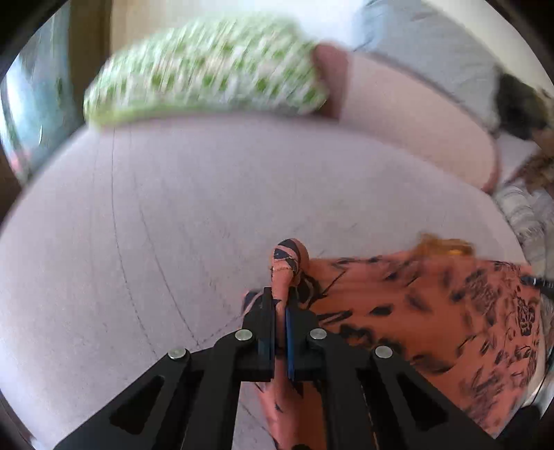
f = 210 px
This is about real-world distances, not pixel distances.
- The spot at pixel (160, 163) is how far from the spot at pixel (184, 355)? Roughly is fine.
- approx 27 cm
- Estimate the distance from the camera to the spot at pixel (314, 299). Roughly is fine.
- Somewhere near 16 cm.
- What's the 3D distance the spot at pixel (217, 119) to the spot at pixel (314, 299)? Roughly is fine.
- roughly 36 cm
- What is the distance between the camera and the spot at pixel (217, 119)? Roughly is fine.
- The camera is 35 cm from the spot at pixel (217, 119).
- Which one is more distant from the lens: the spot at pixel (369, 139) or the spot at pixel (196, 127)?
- The spot at pixel (369, 139), I'd say.
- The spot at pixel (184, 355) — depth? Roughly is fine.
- It's roughly 6 cm from the lens.
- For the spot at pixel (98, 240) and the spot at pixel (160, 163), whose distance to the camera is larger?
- It's the spot at pixel (160, 163).
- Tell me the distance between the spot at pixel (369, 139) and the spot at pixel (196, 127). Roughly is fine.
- Looks like 39 cm.
